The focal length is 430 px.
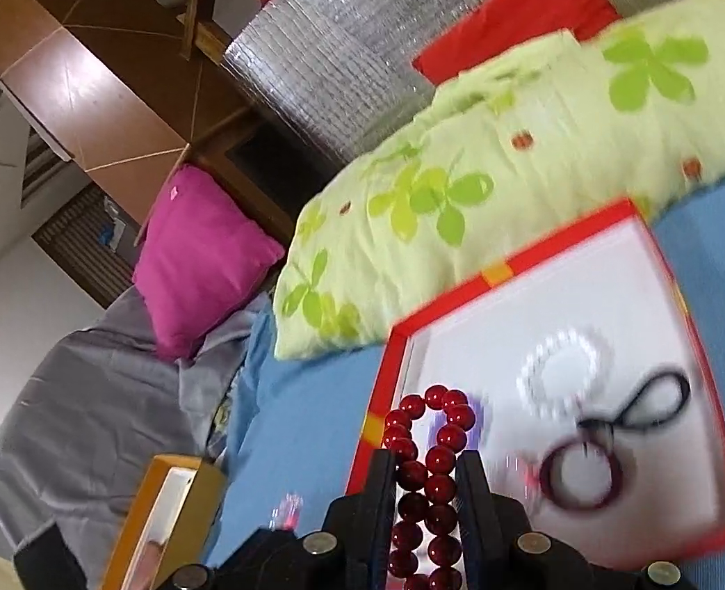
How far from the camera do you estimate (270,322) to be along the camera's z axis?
77.0cm

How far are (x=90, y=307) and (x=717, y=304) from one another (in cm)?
484.9

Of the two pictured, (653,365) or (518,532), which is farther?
(653,365)

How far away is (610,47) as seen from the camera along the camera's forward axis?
282 mm

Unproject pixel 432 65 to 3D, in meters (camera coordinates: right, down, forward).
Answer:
(0.133, -0.498, 0.820)

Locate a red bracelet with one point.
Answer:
[431, 485]

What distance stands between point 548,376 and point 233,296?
0.741 metres

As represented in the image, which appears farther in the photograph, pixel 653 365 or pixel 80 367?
pixel 80 367

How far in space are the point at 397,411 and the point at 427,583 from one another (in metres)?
0.057

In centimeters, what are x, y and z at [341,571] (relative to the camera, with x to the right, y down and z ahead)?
(-0.6, 5.2, 7.0)

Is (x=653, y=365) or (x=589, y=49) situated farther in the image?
(x=589, y=49)

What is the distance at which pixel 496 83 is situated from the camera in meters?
0.583

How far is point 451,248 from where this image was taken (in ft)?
1.305

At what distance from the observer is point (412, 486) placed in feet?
0.369

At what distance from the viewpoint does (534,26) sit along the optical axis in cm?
64.5

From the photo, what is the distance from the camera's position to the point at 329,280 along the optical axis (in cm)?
49.2

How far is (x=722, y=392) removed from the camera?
0.162 meters

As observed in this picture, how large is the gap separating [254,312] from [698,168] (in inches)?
31.09
